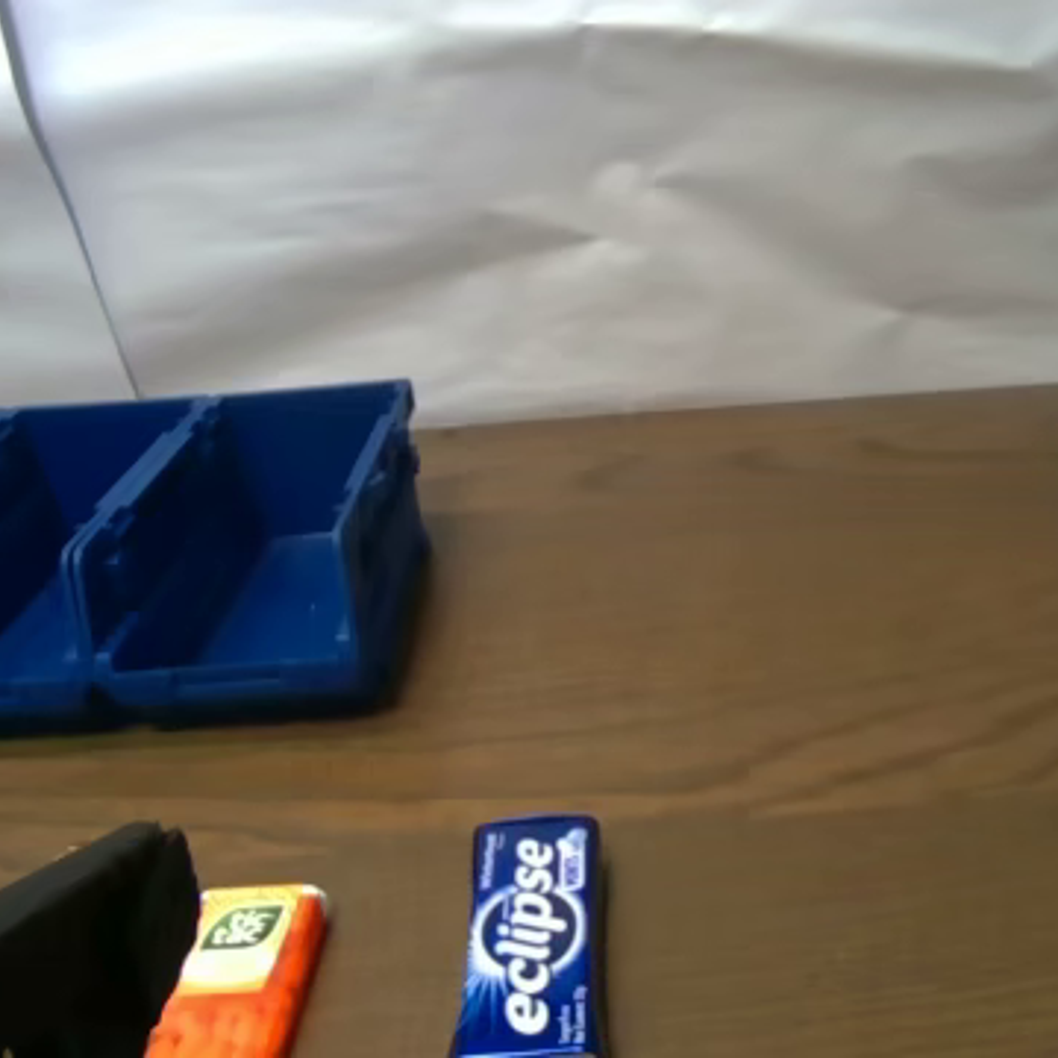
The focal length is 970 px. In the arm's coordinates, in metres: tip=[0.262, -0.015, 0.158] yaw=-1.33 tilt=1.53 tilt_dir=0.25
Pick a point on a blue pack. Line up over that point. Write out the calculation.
Blue pack: at (533, 938)
Where the gripper would land: below the image
Offset right in the image ≈ -0.043 m
Offset up in the image ≈ 0.097 m
Image right, in the arm's axes = (cos(yaw), sin(yaw)) = (cos(-1.33), sin(-1.33)) = (0.238, -0.971)
Image up, in the arm's axes = (-sin(yaw), cos(yaw)) = (0.971, 0.238)
Move = offset right · image right + offset up · image up = -0.043 · (0.238, -0.971) + 0.097 · (0.971, 0.238) = (0.084, 0.065) m
Target = tip + move = (0.262, -0.015) + (0.084, 0.065) = (0.346, 0.050) m
Distance to move = √(0.084² + 0.065²) = 0.106 m
Lined up before the move (within 0.02 m)? 0.106 ≥ 0.02, so no
